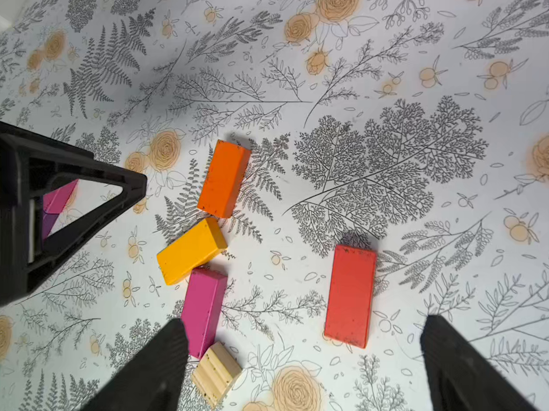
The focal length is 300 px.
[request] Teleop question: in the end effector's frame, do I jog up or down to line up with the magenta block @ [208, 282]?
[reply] It's down.
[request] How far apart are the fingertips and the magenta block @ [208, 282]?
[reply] It's 176 mm.
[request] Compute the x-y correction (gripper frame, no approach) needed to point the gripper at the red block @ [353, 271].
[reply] You'd move 35 mm right and 70 mm down.
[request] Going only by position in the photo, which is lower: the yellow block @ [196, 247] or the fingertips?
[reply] In the photo, the fingertips appear lower than the yellow block @ [196, 247].
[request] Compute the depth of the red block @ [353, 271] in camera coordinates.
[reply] Maybe 211 mm.
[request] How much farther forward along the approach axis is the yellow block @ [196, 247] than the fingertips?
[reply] Around 137 mm forward.
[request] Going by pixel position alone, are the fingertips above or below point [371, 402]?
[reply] The fingertips appear above point [371, 402] in the picture.
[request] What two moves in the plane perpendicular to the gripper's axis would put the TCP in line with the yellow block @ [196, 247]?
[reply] Move 92 mm left and 87 mm down.
